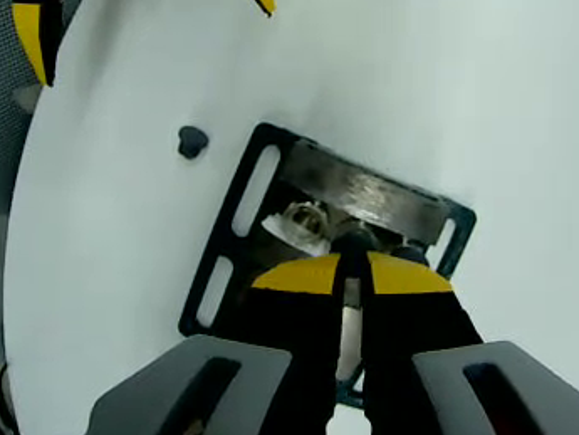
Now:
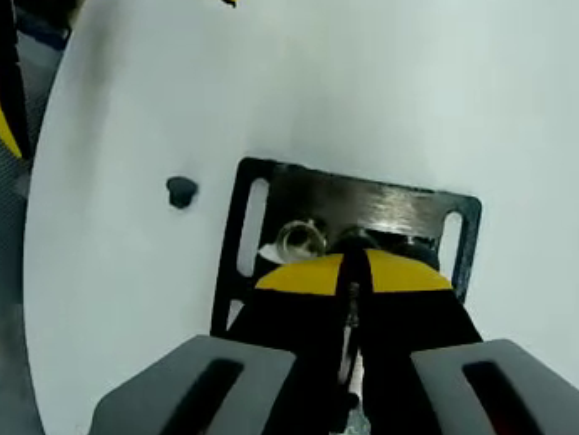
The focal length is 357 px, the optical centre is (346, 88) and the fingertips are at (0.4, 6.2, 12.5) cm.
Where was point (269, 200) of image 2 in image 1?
[277, 169]
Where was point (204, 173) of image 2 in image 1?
[217, 129]
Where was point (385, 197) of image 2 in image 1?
[387, 192]
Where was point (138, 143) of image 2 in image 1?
[154, 86]
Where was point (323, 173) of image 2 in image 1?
[333, 155]
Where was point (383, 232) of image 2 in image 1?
[382, 228]
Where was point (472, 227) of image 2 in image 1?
[462, 236]
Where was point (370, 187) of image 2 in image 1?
[375, 179]
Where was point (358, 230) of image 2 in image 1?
[358, 222]
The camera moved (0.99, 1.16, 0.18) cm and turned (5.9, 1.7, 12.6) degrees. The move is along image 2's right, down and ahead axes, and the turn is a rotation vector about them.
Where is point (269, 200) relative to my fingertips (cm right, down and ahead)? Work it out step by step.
Same point in image 1: (277, 169)
Lens distortion: too large to triangulate
Estimated depth ≈ 14.5 cm
Right of the camera ≈ -3.3 cm
Down from the camera ≈ 4.8 cm
From the fingertips = (right, down, depth) - fingertips = (-3.3, 4.8, 14.5) - (0.4, 6.2, 12.5) = (-3.7, -1.4, 2.0) cm
Between the fingers? no
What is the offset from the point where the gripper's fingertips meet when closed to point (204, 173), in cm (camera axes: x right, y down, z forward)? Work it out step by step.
Same point in image 1: (217, 129)
Lens distortion: too large to triangulate
Estimated depth ≈ 19.2 cm
Right of the camera ≈ -8.2 cm
Down from the camera ≈ 4.9 cm
From the fingertips = (right, down, depth) - fingertips = (-8.2, 4.9, 19.2) - (0.4, 6.2, 12.5) = (-8.6, -1.3, 6.7) cm
Between the fingers? no
